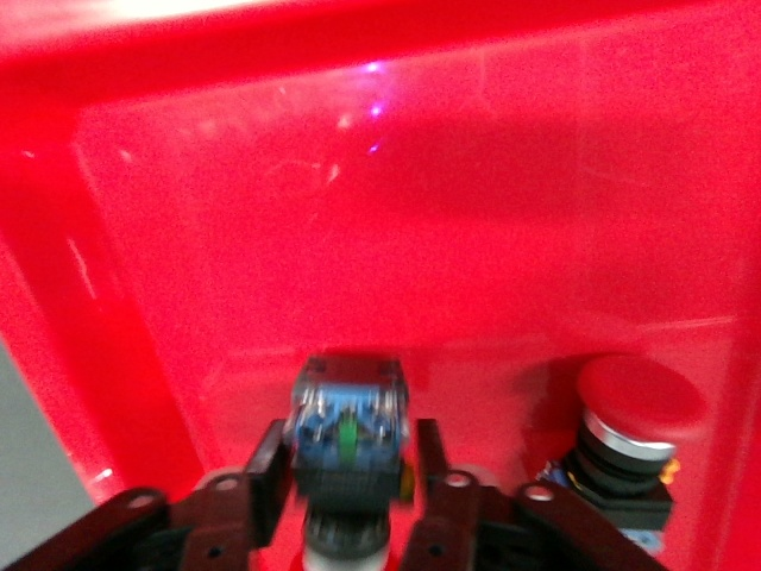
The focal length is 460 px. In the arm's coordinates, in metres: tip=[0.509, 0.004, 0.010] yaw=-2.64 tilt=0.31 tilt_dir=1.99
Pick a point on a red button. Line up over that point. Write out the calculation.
Red button: pixel (643, 399)
Where the gripper would land: (355, 464)
Offset right in the image ≈ 0.095 m
Offset up in the image ≈ 0.030 m
Image right, in the arm's axes = (cos(yaw), sin(yaw)) = (cos(-2.64), sin(-2.64)) = (-0.877, -0.481)
Image up, in the arm's axes = (-sin(yaw), cos(yaw)) = (0.481, -0.877)
Move = offset right × image right + offset up × image up = 0.095 × (-0.877, -0.481) + 0.030 × (0.481, -0.877) = (-0.069, -0.072) m
Goal = tip + move = (0.509, 0.004) + (-0.069, -0.072) = (0.440, -0.068) m
Distance to move = √((-0.069)² + (-0.072)²) = 0.100 m
Already lined up (within 0.02 m)? 0.100 ≥ 0.02, so no
